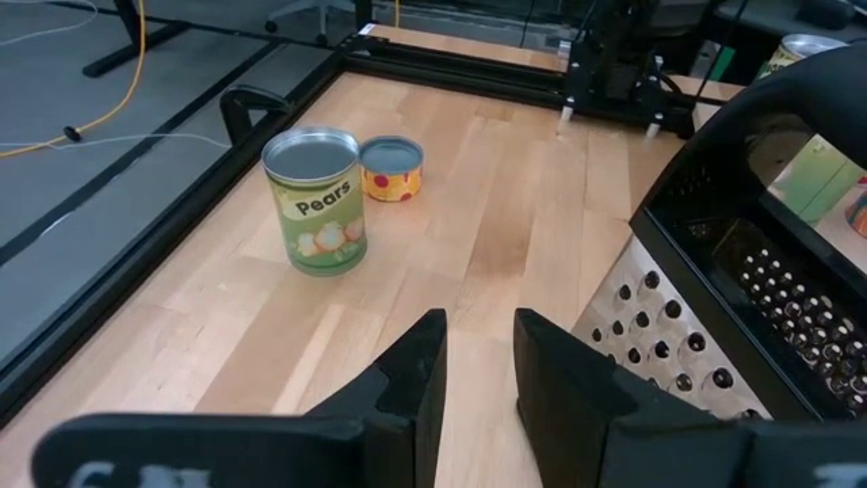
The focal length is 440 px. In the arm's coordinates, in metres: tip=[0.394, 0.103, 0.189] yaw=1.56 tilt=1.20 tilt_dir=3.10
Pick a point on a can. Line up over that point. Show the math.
Can: pixel (312, 153)
Spot straight below the gripper: below the image
Gap right in the image: about -0.092 m
Gap up in the image: about 0.208 m
Image right, in the arm's axes = (cos(yaw), sin(yaw)) = (cos(1.56), sin(1.56)) = (0.011, 1.000)
Image up, in the arm's axes = (-sin(yaw), cos(yaw)) = (-1.000, 0.011)
Move = gap right * image right + gap up * image up = -0.092 * (0.011, 1.000) + 0.208 * (-1.000, 0.011) = (-0.209, -0.090) m
Goal = tip + move = (0.394, 0.103) + (-0.209, -0.090) = (0.185, 0.013) m
Length of the move = sqrt((-0.209)^2 + (-0.090)^2) = 0.228 m
Lined up already (within 0.02 m)? 0.228 >= 0.02, so no
